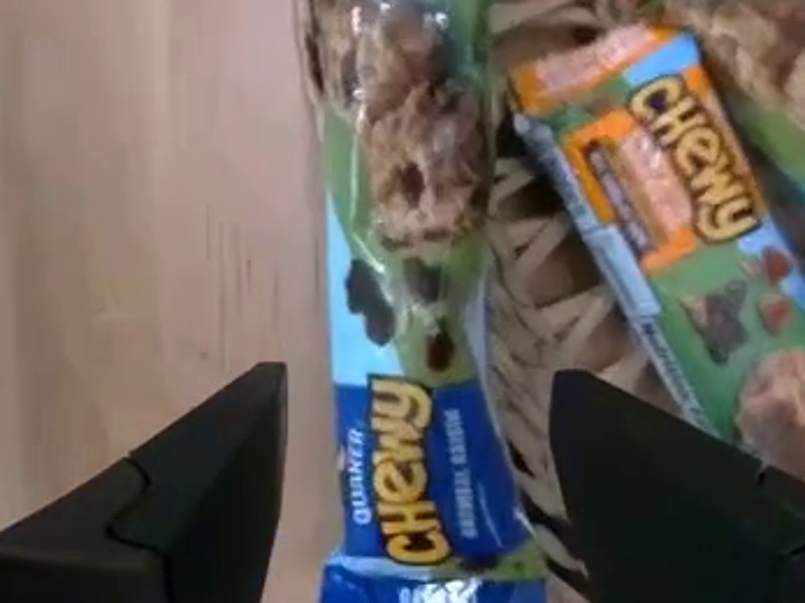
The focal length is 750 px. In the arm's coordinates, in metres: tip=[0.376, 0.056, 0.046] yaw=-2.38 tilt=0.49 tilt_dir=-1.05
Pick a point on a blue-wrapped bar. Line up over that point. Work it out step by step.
Blue-wrapped bar: pixel (409, 293)
Spot straight below the gripper: (410, 401)
Error right in the picture ≈ 0.000 m
Error up in the picture ≈ 0.019 m
Picture right, in the arm's axes = (cos(yaw), sin(yaw)) = (cos(-2.38), sin(-2.38)) = (-0.724, -0.690)
Picture up, in the arm's axes = (-sin(yaw), cos(yaw)) = (0.690, -0.724)
Move = error right × picture right + error up × picture up = 0.000 × (-0.724, -0.690) + 0.019 × (0.690, -0.724) = (0.013, -0.014) m
Goal = tip + move = (0.376, 0.056) + (0.013, -0.014) = (0.389, 0.042) m
Length of the move = √(0.013² + (-0.014)²) = 0.019 m
Lined up to begin with (within 0.02 m)? 0.019 < 0.02, so yes
